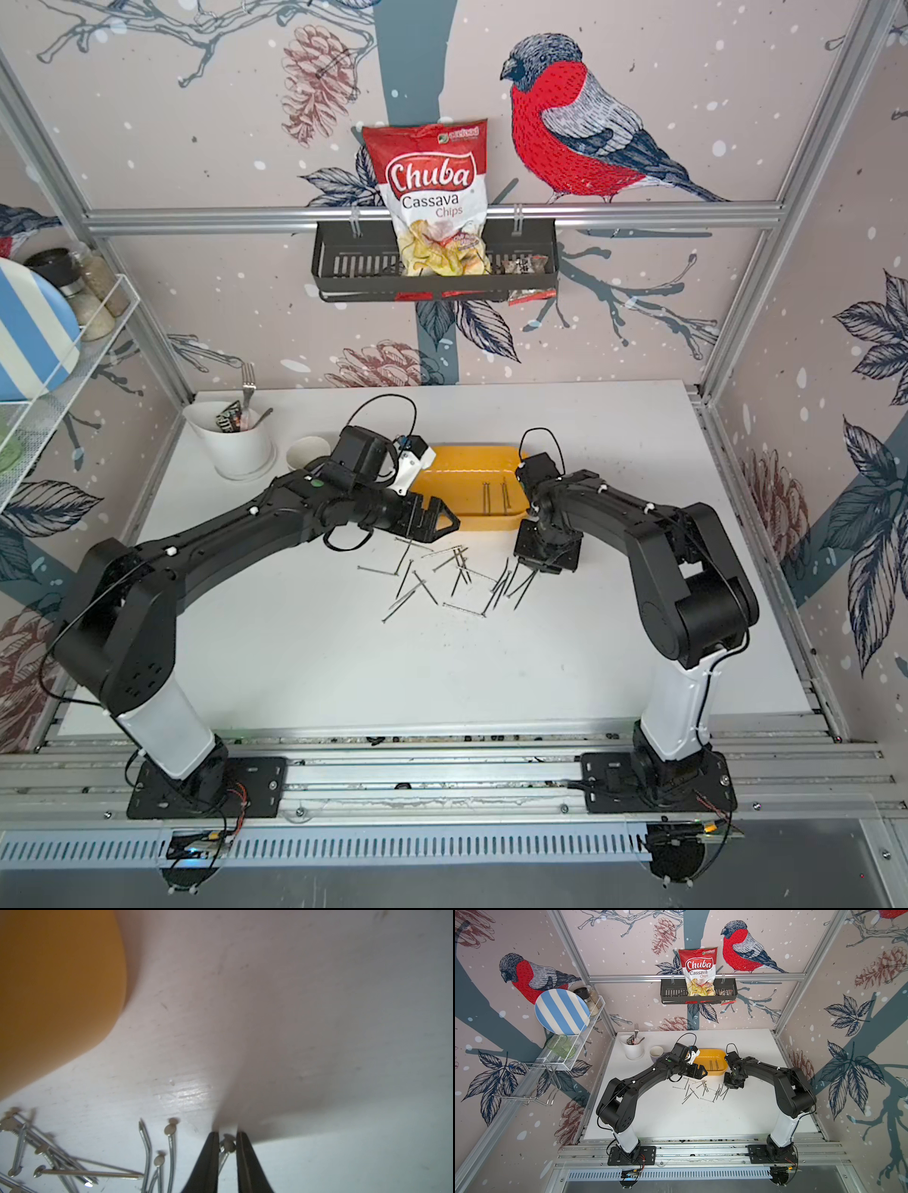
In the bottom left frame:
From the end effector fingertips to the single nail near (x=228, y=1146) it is 0.7 cm.
